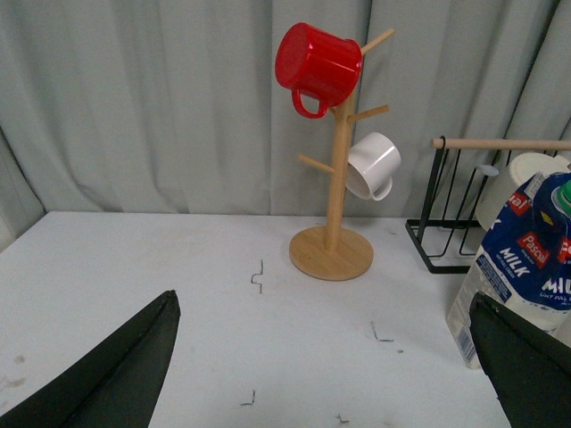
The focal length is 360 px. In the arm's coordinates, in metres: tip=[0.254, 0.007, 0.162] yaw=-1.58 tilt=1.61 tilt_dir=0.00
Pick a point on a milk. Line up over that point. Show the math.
Milk: at (522, 276)
Where the gripper would land: below the picture
Offset right in the picture: about 0.208 m
Offset up in the picture: about 0.176 m
Picture right, in the arm's axes = (cos(yaw), sin(yaw)) = (cos(-1.58), sin(-1.58)) = (-0.009, -1.000)
Picture up, in the arm's axes = (-sin(yaw), cos(yaw)) = (1.000, -0.009)
Move = offset right * picture right + offset up * picture up = 0.208 * (-0.009, -1.000) + 0.176 * (1.000, -0.009) = (0.174, -0.210) m
Target = tip + move = (0.254, 0.007) + (0.174, -0.210) = (0.428, -0.203) m
Distance to move = sqrt(0.174^2 + (-0.210)^2) = 0.273 m
Lined up already (within 0.02 m)? 0.273 >= 0.02, so no
